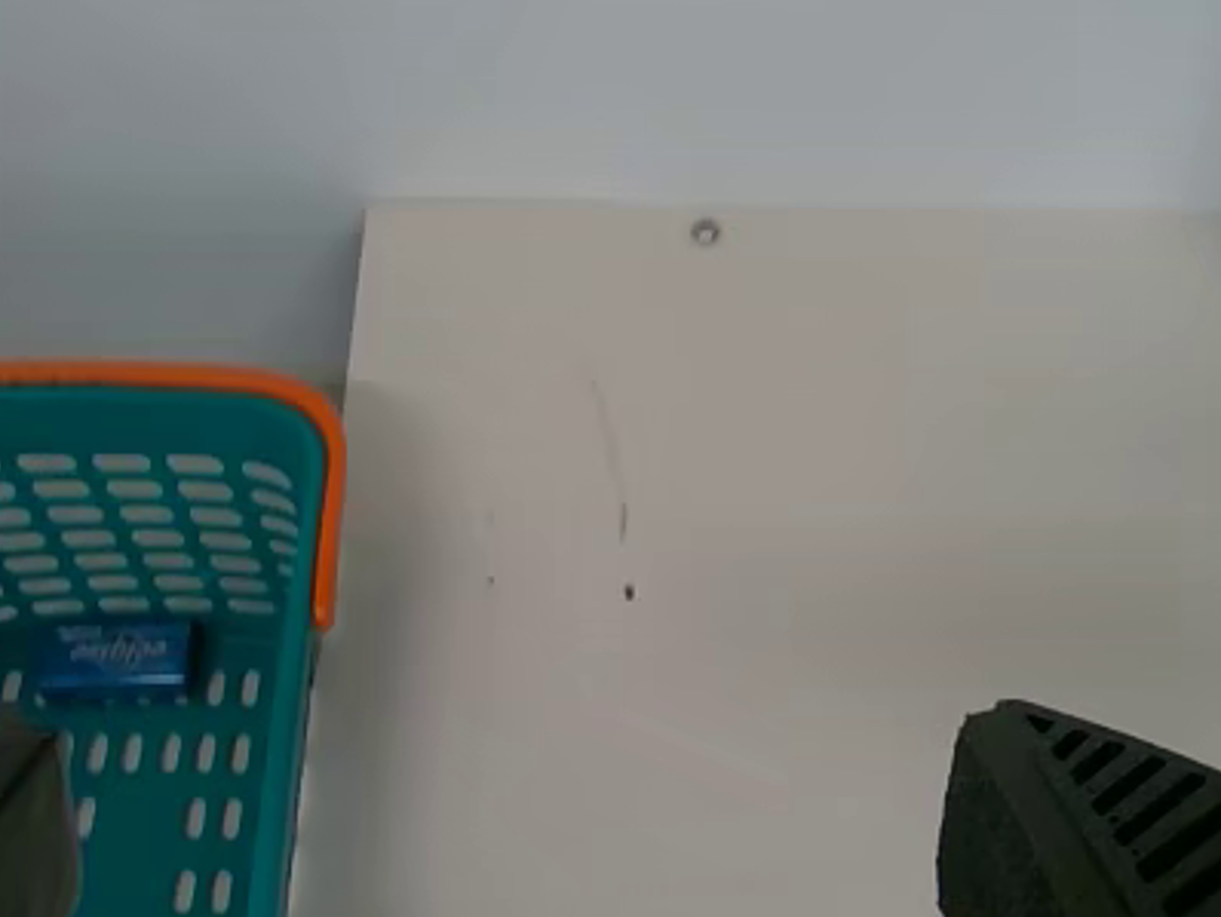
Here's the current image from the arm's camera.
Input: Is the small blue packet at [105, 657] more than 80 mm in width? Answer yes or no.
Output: no
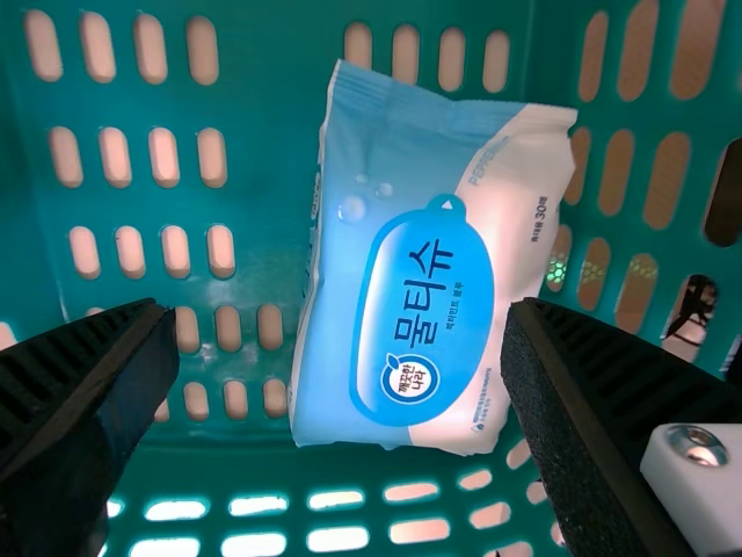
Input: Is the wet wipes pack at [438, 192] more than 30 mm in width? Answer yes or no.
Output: yes
